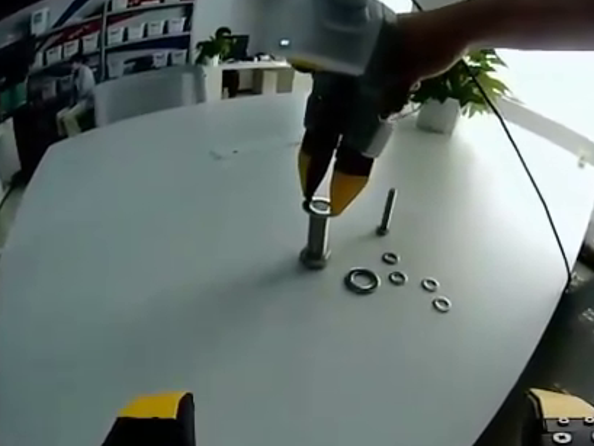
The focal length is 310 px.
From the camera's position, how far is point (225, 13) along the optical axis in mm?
3942

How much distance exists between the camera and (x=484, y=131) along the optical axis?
43.16 inches

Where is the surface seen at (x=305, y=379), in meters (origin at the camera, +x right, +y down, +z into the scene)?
(0.004, 0.115, 0.207)

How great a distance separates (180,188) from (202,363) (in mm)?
317

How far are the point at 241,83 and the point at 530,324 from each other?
3.550m

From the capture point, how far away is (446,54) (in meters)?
0.197

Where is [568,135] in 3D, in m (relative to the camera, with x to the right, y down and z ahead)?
(2.101, -0.812, 1.682)

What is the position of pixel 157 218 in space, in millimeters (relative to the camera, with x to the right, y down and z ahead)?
(-190, -11, 388)

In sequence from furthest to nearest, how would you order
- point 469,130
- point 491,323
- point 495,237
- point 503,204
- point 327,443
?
point 469,130, point 503,204, point 495,237, point 491,323, point 327,443

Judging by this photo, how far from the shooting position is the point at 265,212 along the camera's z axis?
404 millimetres

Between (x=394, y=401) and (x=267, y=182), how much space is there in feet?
1.215

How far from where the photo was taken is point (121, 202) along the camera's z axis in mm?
427

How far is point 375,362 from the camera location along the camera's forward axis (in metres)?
0.219

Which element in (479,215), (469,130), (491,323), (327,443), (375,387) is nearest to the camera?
(327,443)

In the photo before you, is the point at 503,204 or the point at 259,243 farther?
the point at 503,204

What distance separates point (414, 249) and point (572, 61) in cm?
265.4

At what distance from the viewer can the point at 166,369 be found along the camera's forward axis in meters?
0.208

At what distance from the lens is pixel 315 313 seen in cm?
26.4

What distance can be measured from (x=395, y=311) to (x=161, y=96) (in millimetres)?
1369

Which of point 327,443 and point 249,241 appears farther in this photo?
point 249,241

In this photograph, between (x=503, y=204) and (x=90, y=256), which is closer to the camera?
(x=90, y=256)

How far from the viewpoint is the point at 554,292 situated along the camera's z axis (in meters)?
0.285

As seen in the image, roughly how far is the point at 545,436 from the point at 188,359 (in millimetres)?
236
